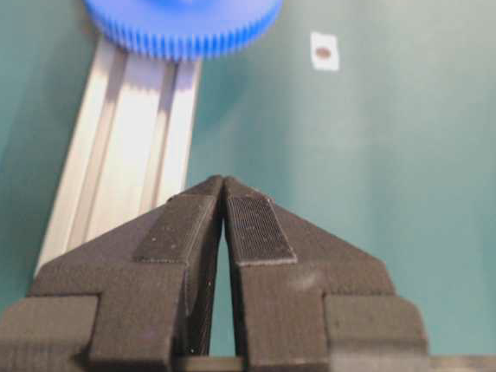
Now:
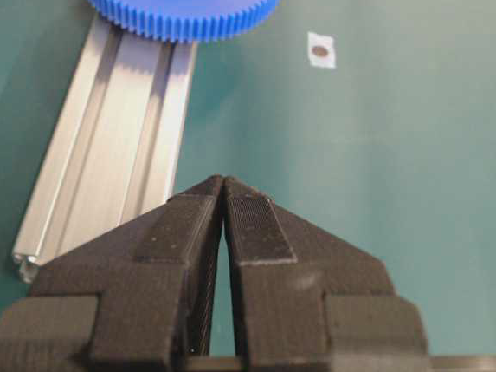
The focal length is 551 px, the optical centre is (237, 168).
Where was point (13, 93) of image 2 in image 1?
[30, 111]
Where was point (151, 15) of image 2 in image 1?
[153, 36]
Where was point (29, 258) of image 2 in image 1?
hidden
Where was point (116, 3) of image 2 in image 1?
[120, 25]
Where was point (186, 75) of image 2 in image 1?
[191, 90]
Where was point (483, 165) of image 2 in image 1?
[483, 161]
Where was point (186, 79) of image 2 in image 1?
[192, 93]
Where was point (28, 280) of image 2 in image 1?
hidden
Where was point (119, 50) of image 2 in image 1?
[125, 70]
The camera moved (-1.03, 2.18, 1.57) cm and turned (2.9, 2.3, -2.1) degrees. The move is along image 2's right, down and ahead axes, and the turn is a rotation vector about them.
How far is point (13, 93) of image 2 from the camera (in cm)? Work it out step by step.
Same point in image 1: (30, 111)
Lens distortion: small
With the camera's turn undone = (30, 111) rotated by (-2.9, -2.3, 2.1) degrees = (7, 130)
Disparity in y = 130 - 93 = 37 px
Pixels from centre = 130 - 168 = -38 px
Depth = (focal length * move down - pixels from centre * move ahead) / disparity = (551 * 2.18 - (-38) * 1.57) / 37 = (1201.18 - (-59.66)) / 37 = 1260.84 / 37 = 34.1 cm
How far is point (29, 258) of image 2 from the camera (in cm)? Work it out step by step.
Same point in image 1: hidden, so can't triangulate
Depth by eye ~ 25.3 cm
